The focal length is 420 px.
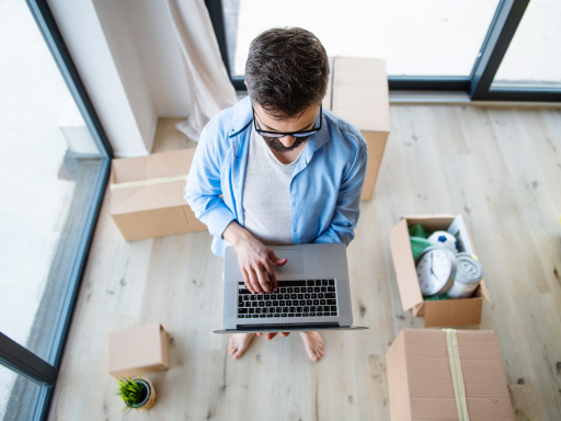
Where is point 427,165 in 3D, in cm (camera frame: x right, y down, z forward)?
(81, -25, 232)

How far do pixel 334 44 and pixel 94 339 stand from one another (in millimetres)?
1935

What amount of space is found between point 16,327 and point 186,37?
141 cm

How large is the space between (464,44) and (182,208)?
71.8 inches

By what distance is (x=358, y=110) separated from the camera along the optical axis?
1.91 m

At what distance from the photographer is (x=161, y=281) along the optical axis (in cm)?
197

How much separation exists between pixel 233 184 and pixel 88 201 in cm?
129

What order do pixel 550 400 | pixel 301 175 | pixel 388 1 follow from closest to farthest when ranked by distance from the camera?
pixel 301 175
pixel 550 400
pixel 388 1

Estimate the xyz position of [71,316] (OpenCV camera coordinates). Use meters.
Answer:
(-0.92, 0.46, 1.88)

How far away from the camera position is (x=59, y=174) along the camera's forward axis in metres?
2.02

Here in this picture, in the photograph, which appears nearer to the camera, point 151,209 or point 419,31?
point 151,209

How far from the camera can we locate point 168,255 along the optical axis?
2043 mm

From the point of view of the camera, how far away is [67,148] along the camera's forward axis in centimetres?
207

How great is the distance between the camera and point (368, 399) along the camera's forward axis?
5.54 feet

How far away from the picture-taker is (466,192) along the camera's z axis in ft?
7.29

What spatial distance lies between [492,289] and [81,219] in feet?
6.54

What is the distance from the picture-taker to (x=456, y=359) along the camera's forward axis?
1480 millimetres

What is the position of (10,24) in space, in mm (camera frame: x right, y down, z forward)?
(-994, -684, 1582)

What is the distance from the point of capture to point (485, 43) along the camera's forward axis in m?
2.28

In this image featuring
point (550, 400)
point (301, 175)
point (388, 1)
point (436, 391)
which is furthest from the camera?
point (388, 1)

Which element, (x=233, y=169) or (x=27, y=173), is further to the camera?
(x=27, y=173)

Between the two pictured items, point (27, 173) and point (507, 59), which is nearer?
point (27, 173)

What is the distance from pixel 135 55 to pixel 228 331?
1.52 m
